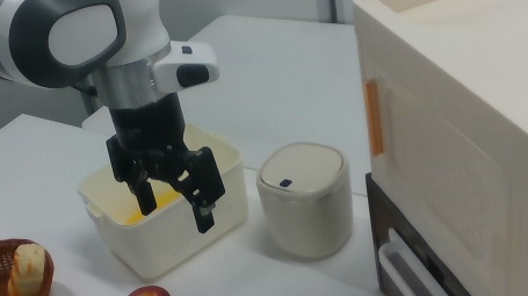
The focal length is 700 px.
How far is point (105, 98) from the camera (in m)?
0.719
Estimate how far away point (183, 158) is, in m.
0.750
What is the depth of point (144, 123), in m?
0.725
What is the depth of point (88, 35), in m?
0.624
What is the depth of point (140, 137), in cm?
73.2
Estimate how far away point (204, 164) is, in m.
0.739
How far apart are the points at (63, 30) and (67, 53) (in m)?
0.021
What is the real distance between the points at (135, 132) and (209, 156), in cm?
8.2
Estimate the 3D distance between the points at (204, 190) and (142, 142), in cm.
8.3
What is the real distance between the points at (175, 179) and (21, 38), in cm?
24.0
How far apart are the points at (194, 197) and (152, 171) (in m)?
0.061
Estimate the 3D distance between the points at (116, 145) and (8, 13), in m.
0.244
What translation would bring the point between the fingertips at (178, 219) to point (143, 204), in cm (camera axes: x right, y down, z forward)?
-4.2, -1.6, 1.6
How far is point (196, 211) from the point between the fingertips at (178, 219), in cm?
5.8
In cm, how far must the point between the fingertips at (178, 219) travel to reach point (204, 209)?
6.5
